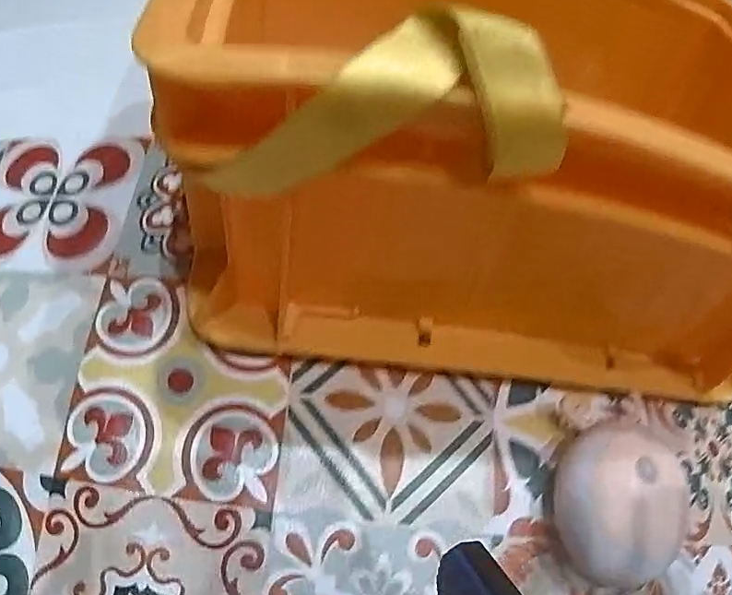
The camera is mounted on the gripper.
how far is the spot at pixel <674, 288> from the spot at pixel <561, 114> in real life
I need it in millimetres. Straight line: 111 millimetres.
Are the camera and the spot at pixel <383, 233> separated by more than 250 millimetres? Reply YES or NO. NO
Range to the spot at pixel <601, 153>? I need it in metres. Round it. 0.14 metres from the camera.
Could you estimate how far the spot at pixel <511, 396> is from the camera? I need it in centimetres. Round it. Depth: 25 centimetres.
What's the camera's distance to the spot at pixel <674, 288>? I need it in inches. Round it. Close to 8 inches.
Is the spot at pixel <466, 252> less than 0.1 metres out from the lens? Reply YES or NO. NO
